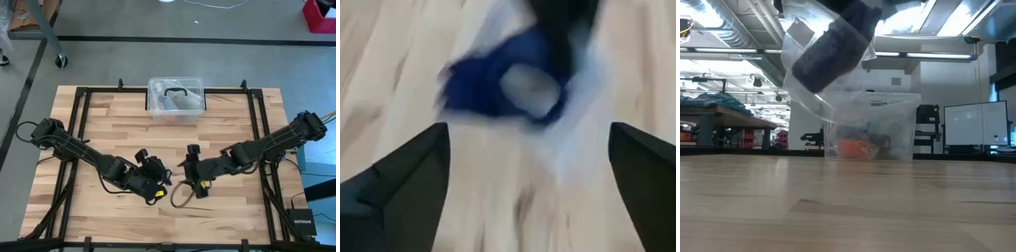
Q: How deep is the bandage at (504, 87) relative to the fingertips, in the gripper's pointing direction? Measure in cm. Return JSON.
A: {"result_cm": 4.8}
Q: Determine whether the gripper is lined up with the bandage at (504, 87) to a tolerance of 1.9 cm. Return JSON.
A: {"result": true}
